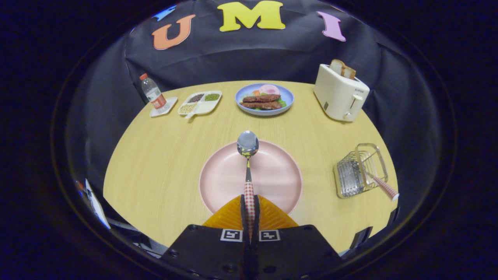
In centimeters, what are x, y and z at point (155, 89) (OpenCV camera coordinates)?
(-37.6, -23.7, 32.9)

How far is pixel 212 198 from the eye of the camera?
0.683 ft

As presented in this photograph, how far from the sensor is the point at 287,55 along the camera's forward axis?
19.06 inches

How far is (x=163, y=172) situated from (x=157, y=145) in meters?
0.12

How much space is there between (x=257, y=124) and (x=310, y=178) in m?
0.22

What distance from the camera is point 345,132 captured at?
0.33 m

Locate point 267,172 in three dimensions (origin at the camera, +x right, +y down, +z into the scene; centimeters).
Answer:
(3.1, 7.3, 25.3)

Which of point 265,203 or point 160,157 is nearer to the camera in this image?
point 265,203

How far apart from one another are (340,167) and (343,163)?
12mm

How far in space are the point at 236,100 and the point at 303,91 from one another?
0.32 metres

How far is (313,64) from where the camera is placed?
509 millimetres

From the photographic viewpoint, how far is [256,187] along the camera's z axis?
23.4 cm

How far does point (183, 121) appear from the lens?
14.78 inches

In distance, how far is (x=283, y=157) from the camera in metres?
0.26

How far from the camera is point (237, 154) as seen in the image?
0.915ft

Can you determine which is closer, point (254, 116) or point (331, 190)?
point (331, 190)

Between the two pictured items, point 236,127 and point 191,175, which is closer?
point 191,175
